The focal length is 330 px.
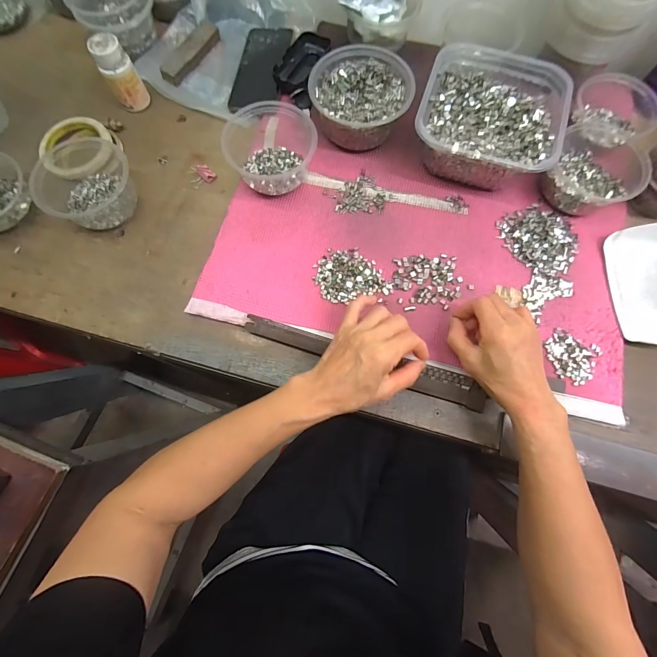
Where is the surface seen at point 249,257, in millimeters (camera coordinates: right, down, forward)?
(-103, -92, 434)

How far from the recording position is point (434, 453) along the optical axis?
520 mm

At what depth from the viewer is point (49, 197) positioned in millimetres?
416

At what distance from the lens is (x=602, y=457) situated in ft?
1.218

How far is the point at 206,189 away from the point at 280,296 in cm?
19.9

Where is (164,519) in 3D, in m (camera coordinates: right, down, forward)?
(-0.148, 0.172, 0.302)

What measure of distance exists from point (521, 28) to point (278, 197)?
415mm

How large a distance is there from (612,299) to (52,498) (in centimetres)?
74.1

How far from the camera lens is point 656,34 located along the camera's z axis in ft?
1.610

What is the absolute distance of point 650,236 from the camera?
425mm

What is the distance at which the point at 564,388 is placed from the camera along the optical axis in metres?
0.387

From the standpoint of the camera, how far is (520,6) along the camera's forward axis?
455mm

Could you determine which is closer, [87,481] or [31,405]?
[87,481]

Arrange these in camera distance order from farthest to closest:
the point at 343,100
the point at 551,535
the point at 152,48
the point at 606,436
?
the point at 152,48, the point at 343,100, the point at 606,436, the point at 551,535

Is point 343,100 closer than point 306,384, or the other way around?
point 306,384

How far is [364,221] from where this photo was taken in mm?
450

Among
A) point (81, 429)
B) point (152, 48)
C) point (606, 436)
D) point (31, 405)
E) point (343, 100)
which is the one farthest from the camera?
point (81, 429)

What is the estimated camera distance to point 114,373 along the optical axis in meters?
0.901

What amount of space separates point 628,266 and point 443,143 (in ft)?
0.937

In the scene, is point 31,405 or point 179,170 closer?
point 179,170

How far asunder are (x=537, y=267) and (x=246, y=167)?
404mm

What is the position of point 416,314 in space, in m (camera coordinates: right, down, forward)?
(0.109, -0.017, 0.415)

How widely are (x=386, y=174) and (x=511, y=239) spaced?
0.623 ft
